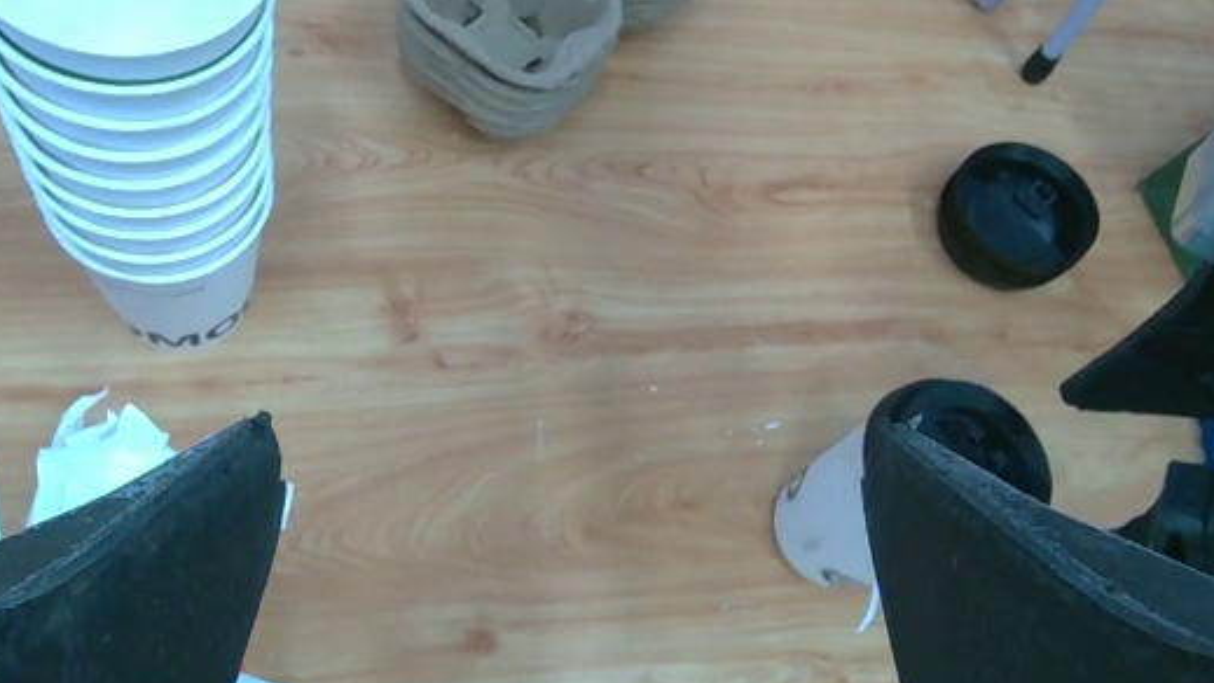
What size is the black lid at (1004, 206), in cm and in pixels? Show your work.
True span ≈ 8.9 cm
Edge pixels: (962, 164), (1065, 267)
Span in pixels = √((1065 − 962)² + (267 − 164)²) = 146 px
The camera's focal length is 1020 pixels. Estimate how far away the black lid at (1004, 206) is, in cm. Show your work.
Depth = focal length × true span / span in pixels = 1020 × 8.9 / 146 = 62.2 cm
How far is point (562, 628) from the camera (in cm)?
48.7
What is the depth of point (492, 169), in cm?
57.9
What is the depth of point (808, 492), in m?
0.51
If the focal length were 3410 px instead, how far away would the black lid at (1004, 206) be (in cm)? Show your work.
Depth = focal length × true span / span in pixels = 3410 × 8.9 / 146 = 207.9 cm
